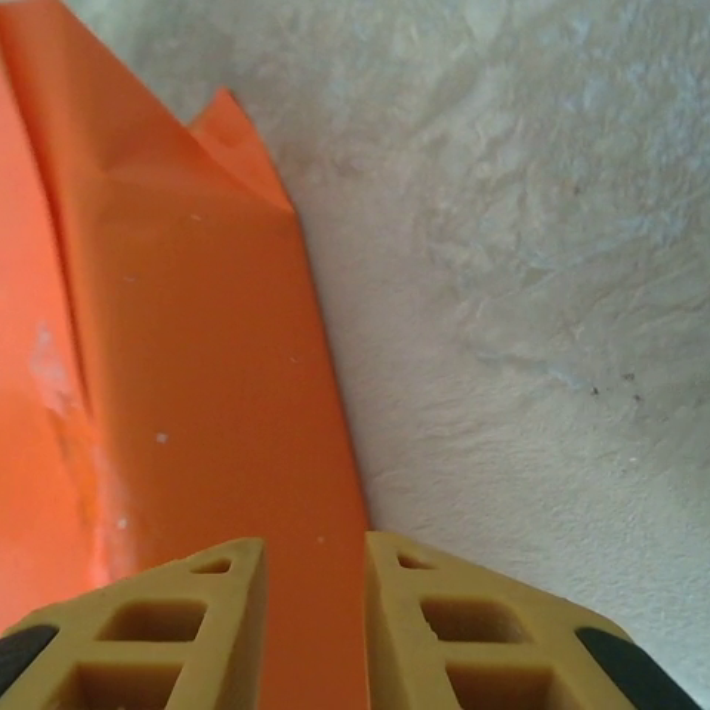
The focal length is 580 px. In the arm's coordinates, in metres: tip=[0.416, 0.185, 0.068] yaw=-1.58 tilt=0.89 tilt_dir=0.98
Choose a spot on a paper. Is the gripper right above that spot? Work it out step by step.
Paper: pixel (184, 370)
Where the gripper would land: (494, 496)
Gap right in the image ≈ -0.048 m
Gap up in the image ≈ 0.029 m
Image right, in the arm's axes = (cos(yaw), sin(yaw)) = (cos(-1.58), sin(-1.58)) = (-0.009, -1.000)
Image up, in the arm's axes = (-sin(yaw), cos(yaw)) = (1.000, -0.009)
Move = gap right · image right + gap up · image up = -0.048 · (-0.009, -1.000) + 0.029 · (1.000, -0.009) = (0.029, 0.048) m
Goal = tip + move = (0.416, 0.185) + (0.029, 0.048) = (0.445, 0.233) m
Distance to move = √(0.029² + 0.048²) = 0.056 m
Lined up (within 0.02 m)? 0.056 ≥ 0.02, so no
